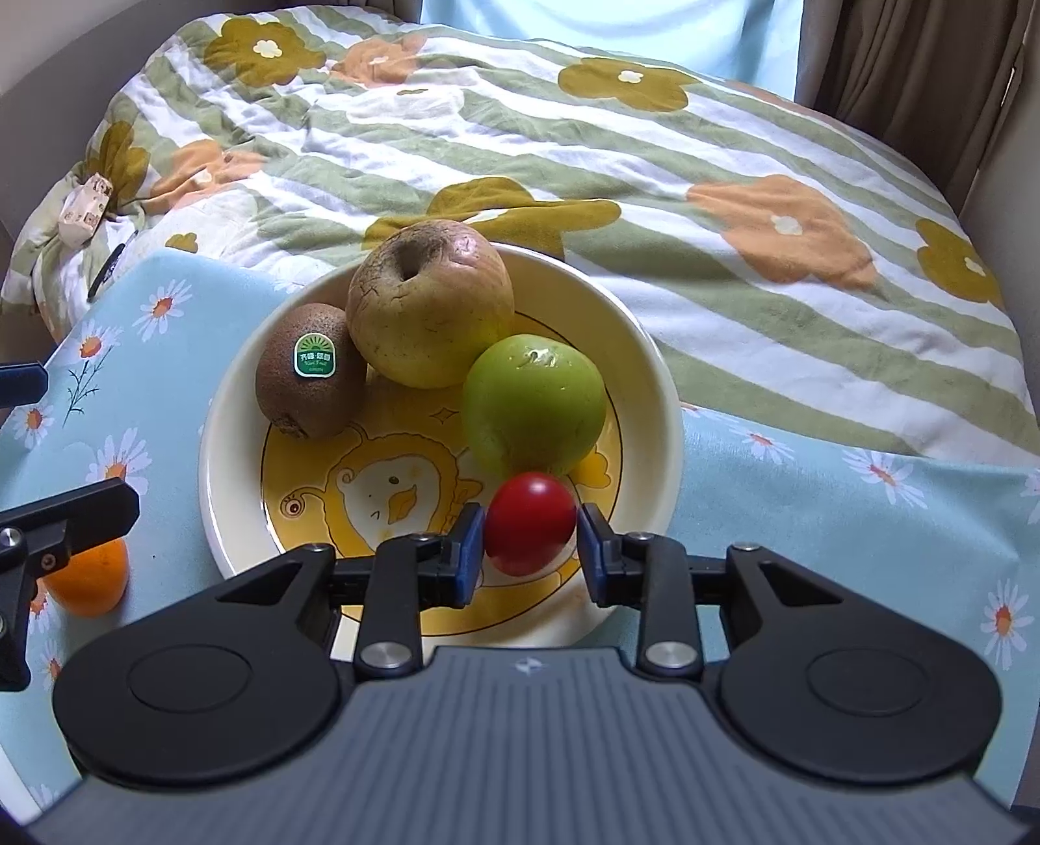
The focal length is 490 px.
1. If a report wrongly lists one of the small red tomato located at (530, 533) or the kiwi as the larger, which one does it list?
The small red tomato
2. A point one quarter of the way from the kiwi toward the small red tomato located at (530, 533) lies on which side of the kiwi, right or left?
Right
3. Because of the white bowl located at (221, 468), which side of the frame is the risky lane, right or left?
Left
4. Suppose the kiwi moved straight down the image without any sideways drift. Would it end up in the right half of the frame?
No
5. Which of the small red tomato located at (530, 533) or the kiwi would a compact lightbox less easily hold for photographing?
The kiwi
